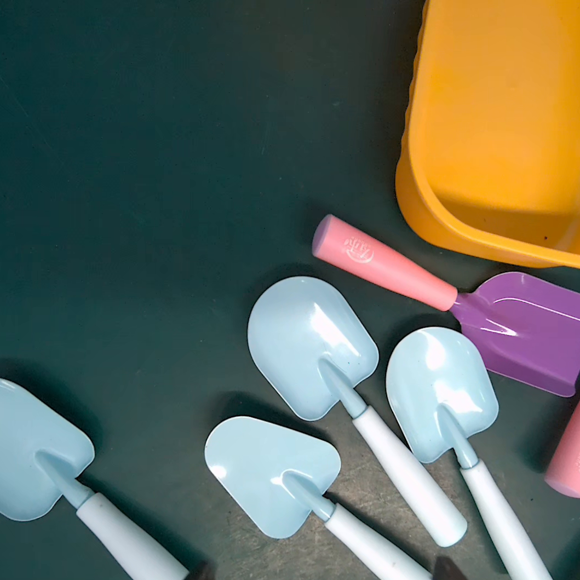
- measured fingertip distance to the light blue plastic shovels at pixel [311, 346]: 0.16 metres
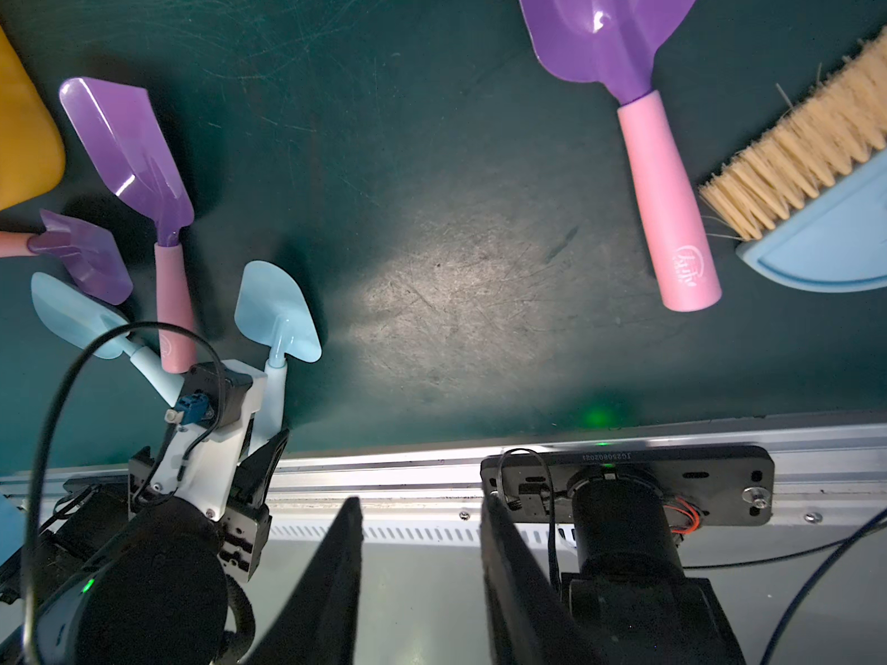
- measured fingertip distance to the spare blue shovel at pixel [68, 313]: 0.40 metres
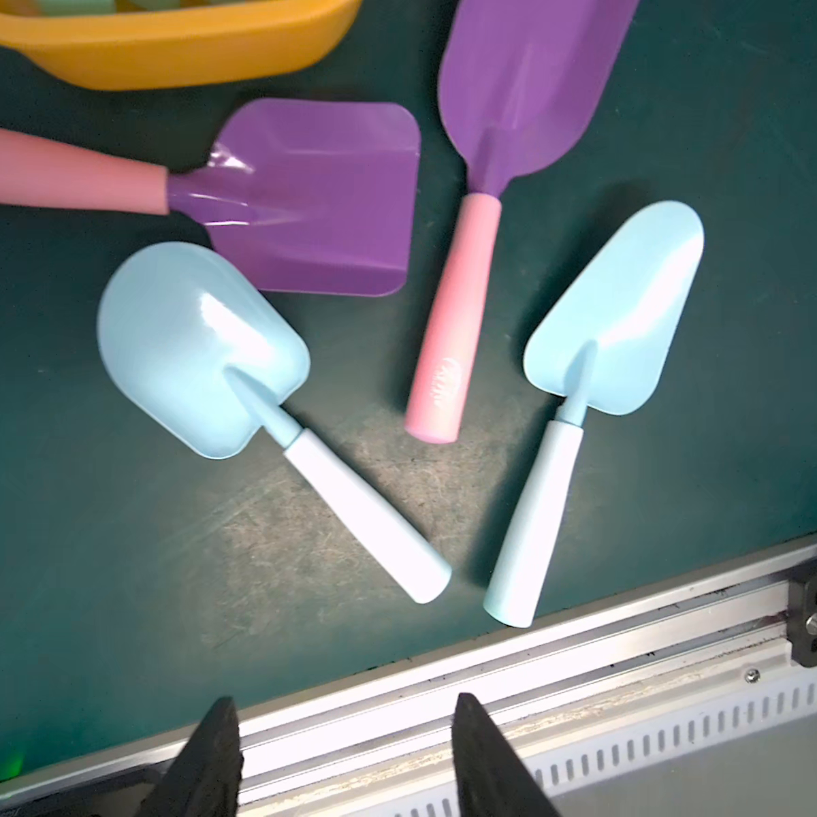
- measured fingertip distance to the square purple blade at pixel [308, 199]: 0.17 metres
